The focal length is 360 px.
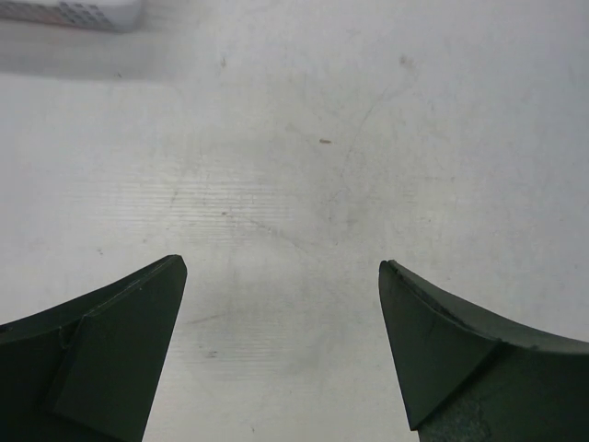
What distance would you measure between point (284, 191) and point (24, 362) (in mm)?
298

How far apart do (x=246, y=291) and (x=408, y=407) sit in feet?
0.79

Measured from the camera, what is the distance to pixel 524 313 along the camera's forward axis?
39.9 centimetres

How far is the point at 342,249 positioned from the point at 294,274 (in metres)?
0.05

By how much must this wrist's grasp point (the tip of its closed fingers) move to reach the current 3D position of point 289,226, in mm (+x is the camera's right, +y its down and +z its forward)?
(2, -15, 203)

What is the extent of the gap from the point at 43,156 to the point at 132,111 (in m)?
0.09

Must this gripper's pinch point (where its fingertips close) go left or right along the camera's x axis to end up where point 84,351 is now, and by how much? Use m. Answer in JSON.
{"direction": "left", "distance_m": 0.042}

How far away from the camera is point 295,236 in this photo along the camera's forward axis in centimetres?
35.3

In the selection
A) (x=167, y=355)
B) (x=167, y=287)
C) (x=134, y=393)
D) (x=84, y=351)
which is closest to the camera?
(x=84, y=351)

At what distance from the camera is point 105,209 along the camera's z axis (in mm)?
321

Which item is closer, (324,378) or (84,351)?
(84,351)

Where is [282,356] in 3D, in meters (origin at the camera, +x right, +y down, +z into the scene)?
(-0.010, 0.125, 0.344)

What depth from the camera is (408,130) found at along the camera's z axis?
15.06 inches

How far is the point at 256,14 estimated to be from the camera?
357mm

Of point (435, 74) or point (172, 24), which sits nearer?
point (172, 24)

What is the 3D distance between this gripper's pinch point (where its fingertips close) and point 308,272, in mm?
207

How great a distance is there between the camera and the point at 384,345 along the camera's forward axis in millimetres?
365

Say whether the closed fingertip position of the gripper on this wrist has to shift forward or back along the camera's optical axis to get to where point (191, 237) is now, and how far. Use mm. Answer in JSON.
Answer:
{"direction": "forward", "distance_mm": 184}

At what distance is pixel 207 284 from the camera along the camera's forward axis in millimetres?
334

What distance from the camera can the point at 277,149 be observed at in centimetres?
35.4

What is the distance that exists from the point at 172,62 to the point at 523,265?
42.6cm

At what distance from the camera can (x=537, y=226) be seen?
1.338ft

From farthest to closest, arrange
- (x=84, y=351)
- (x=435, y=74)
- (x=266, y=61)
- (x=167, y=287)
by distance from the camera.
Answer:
1. (x=435, y=74)
2. (x=266, y=61)
3. (x=167, y=287)
4. (x=84, y=351)

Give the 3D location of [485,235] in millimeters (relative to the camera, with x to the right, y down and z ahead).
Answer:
(211, 11, 394)

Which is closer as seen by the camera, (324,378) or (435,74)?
(324,378)

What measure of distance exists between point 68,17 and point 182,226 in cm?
19.6

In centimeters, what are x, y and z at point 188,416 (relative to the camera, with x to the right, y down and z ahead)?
(-9.5, 17.3, 32.5)
